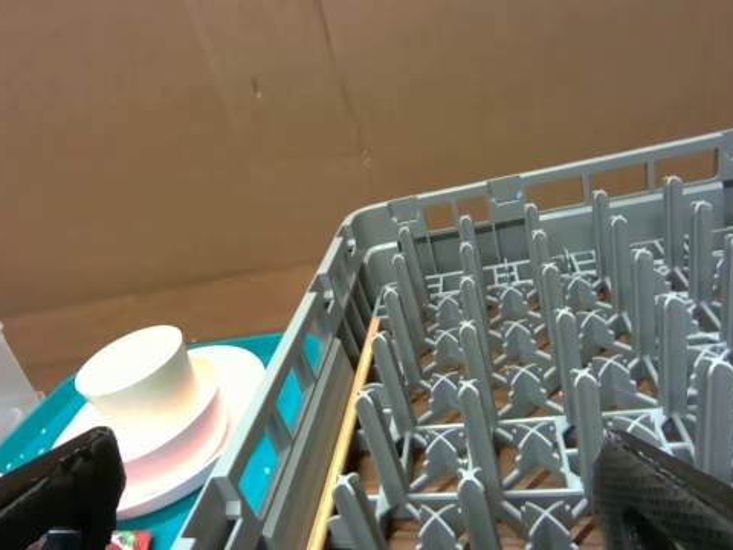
Question: Which sits in front relative to the camera, the spot at (668,344) or the spot at (387,275)? Answer in a sentence.
Answer: Comparing the spot at (668,344) with the spot at (387,275), the nearer to the camera is the spot at (668,344).

Question: Depth reading at the spot at (689,40)? Answer in a sentence.
Answer: The distance from the camera to the spot at (689,40) is 47.6 cm.

Question: Quick one: depth of the spot at (439,356)? Answer in a sentence.
Answer: The distance from the camera to the spot at (439,356) is 38.2 cm.

Question: I'd like the distance from the camera to the spot at (187,148). Answer in a sentence.
Answer: The picture puts the spot at (187,148) at a depth of 62.0 cm.

Question: Seen from the camera, which is farther off, the spot at (81,84) or the spot at (167,405)? Answer in a sentence.
Answer: Depth comparison of the spot at (81,84) and the spot at (167,405): the farther is the spot at (81,84).

